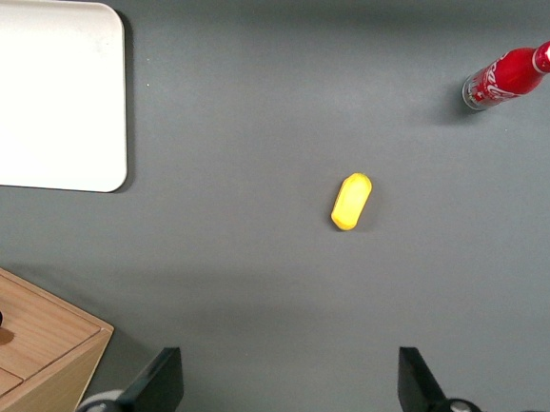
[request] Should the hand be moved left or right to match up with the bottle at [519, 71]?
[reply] Right
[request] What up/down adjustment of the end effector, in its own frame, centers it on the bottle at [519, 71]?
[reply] 18.8 cm up
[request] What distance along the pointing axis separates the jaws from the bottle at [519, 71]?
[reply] Around 25.5 cm
